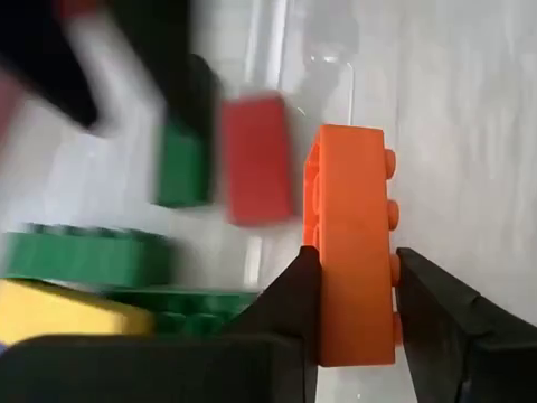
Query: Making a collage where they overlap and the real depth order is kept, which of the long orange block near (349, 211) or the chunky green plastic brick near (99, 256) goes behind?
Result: The chunky green plastic brick.
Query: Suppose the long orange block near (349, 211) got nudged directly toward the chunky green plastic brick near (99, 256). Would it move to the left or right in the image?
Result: Left.
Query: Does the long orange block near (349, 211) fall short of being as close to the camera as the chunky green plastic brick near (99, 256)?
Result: No.
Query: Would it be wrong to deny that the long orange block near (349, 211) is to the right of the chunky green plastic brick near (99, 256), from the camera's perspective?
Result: Yes.
